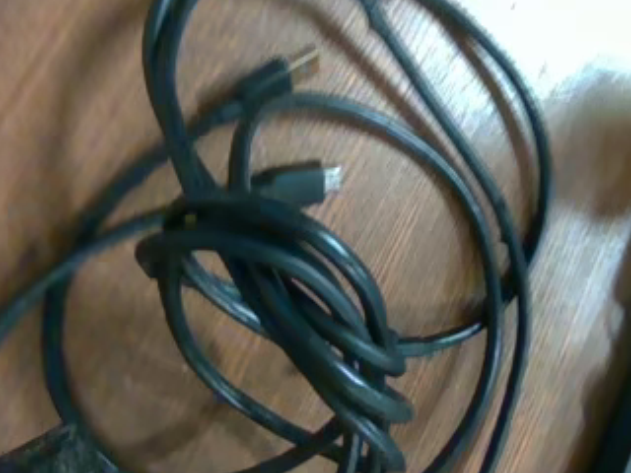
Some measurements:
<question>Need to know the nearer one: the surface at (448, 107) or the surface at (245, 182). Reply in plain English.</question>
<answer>The surface at (245, 182), I think.</answer>
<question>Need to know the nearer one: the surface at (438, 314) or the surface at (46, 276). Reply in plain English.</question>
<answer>The surface at (46, 276), I think.</answer>
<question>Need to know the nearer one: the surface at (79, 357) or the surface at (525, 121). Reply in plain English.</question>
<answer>The surface at (79, 357), I think.</answer>
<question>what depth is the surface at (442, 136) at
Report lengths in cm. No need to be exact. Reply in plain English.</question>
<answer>I'd estimate 24 cm.</answer>
